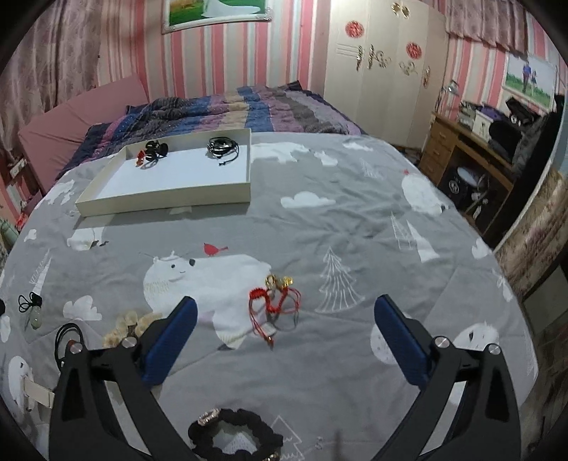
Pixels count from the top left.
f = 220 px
**Question:** please estimate depth for the point at [183, 328]
**Answer:** 8.8 cm

**Question:** How far away from the viewer does the point at [280, 344] sit?
**Answer:** 17.9 cm

**Question:** From where this photo was taken, how far away is the point at [468, 239]?
**Answer:** 28.3 cm

